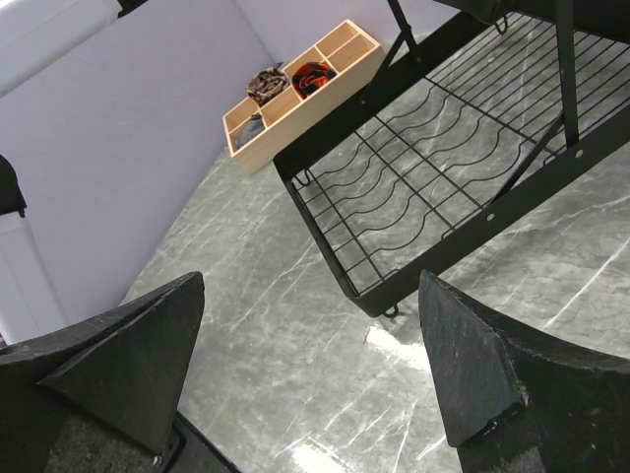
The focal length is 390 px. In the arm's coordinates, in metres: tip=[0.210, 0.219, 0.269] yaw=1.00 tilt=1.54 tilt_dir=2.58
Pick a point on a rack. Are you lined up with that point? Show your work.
Rack: at (401, 182)
Going straight down, the gripper lands at: (481, 418)
Error right in the picture ≈ -0.030 m
Error up in the picture ≈ 0.283 m
Picture right, in the arm's axes = (cos(yaw), sin(yaw)) = (cos(1.00), sin(1.00)) = (0.540, 0.841)
Picture up, in the arm's axes = (-sin(yaw), cos(yaw)) = (-0.841, 0.540)
Move = error right * picture right + error up * picture up = -0.030 * (0.540, 0.841) + 0.283 * (-0.841, 0.540) = (-0.254, 0.128) m
Target = tip + move = (0.210, 0.219) + (-0.254, 0.128) = (-0.044, 0.347) m
Length of the move = sqrt((-0.254)^2 + 0.128^2) = 0.284 m
Lined up (within 0.02 m)? 0.284 >= 0.02, so no
